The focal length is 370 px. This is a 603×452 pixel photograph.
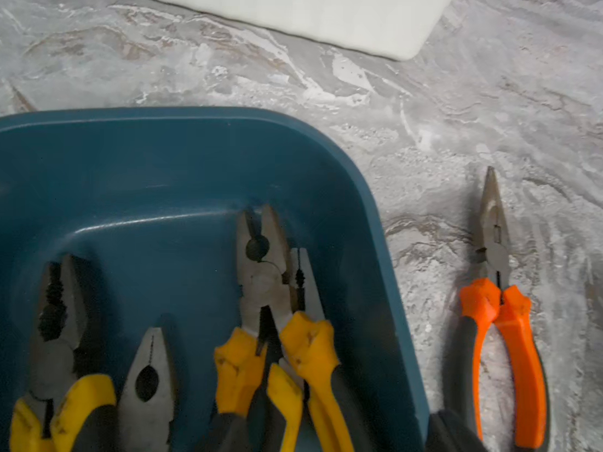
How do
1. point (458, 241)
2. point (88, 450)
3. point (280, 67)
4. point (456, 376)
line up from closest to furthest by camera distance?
point (88, 450) < point (456, 376) < point (458, 241) < point (280, 67)

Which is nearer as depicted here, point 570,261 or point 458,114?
point 570,261

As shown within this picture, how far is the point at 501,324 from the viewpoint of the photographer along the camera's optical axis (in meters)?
0.198

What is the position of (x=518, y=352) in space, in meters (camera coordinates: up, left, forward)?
(-0.065, -0.120, 0.192)

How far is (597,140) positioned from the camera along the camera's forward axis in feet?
0.904

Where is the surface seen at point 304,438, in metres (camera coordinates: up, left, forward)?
(-0.093, -0.002, 0.172)

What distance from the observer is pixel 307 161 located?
167 millimetres

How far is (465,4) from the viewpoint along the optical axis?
30.9 centimetres

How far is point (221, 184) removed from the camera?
0.189m

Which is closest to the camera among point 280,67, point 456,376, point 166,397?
point 166,397

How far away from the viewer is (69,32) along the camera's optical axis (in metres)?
0.232

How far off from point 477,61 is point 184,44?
220 millimetres

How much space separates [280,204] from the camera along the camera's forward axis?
0.649ft

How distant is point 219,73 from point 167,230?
0.337 ft

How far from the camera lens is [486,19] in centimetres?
30.6

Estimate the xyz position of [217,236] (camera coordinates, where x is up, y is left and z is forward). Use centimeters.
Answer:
(-0.5, 4.3, 19.9)

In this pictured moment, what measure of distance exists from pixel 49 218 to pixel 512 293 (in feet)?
0.782

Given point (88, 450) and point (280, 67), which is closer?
point (88, 450)

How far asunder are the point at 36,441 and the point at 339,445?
0.366ft

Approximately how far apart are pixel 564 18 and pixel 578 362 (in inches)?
11.93

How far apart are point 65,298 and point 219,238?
69 mm

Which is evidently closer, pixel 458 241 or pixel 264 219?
pixel 264 219

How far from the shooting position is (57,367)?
0.505ft
